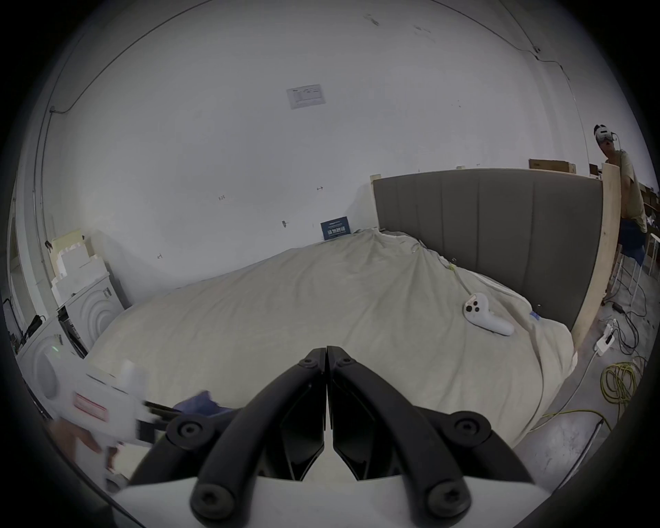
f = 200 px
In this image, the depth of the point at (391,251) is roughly 764 mm.
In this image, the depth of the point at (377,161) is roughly 1151 mm.
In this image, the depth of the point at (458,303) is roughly 406 mm.
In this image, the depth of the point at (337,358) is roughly 88 mm.
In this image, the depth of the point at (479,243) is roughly 428 mm.
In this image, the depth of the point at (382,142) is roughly 1109 mm.
